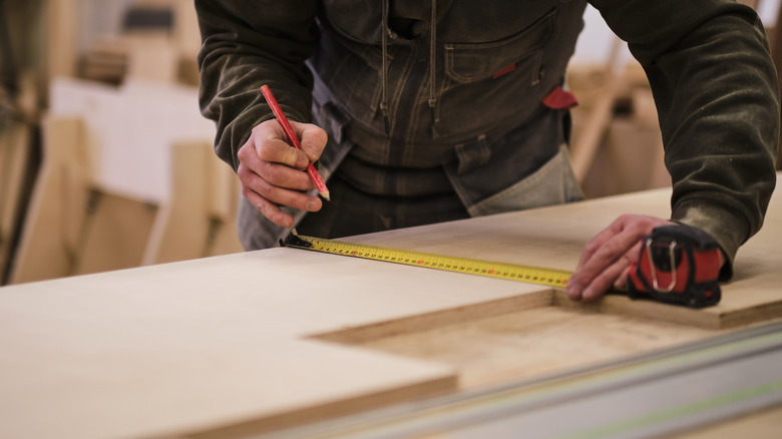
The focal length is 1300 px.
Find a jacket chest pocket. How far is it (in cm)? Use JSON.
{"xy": [501, 54], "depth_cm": 151.3}
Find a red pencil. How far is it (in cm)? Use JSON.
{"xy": [294, 139], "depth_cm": 139.1}
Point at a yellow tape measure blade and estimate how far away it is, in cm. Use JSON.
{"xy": [433, 261], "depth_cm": 132.8}
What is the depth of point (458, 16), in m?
1.46
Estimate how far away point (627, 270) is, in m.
1.20
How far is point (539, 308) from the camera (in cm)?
123.1
